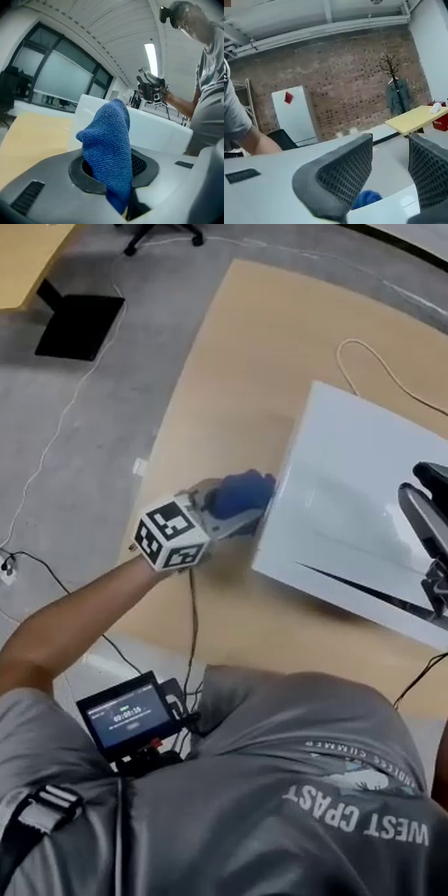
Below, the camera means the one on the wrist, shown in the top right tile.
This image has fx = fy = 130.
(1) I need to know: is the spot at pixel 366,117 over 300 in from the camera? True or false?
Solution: false
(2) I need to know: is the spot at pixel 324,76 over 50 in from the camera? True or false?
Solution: true
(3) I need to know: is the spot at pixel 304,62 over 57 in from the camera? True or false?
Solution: true
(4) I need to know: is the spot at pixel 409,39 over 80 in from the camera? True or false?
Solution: true
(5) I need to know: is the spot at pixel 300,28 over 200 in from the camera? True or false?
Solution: false
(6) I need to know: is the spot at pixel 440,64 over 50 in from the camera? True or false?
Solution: true
